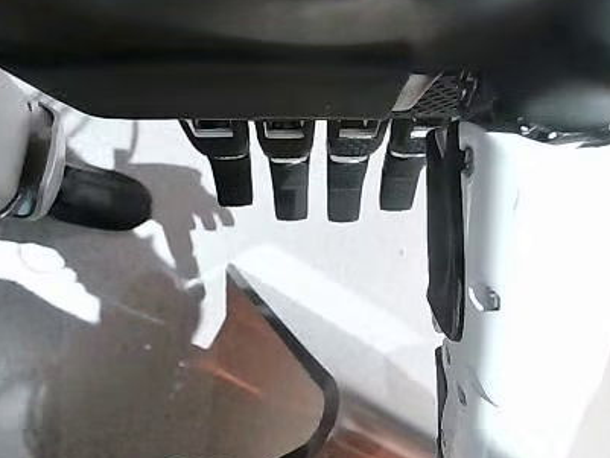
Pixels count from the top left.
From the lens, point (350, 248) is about 69 cm away.
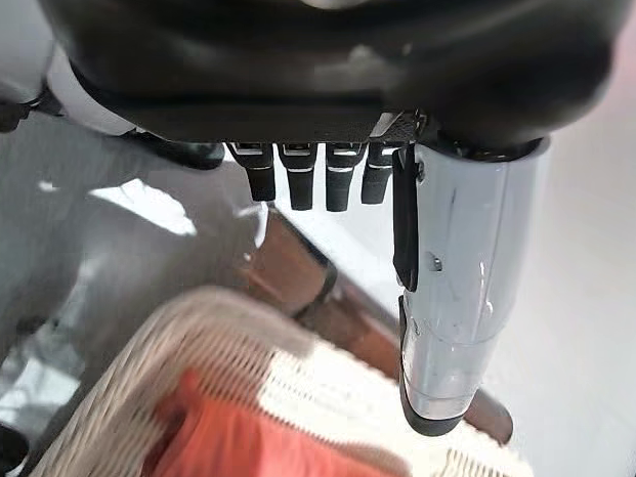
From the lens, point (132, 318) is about 51 cm away.
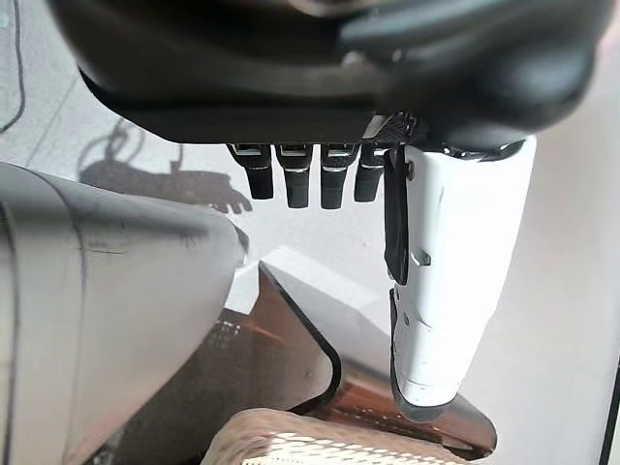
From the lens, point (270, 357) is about 63 cm away.
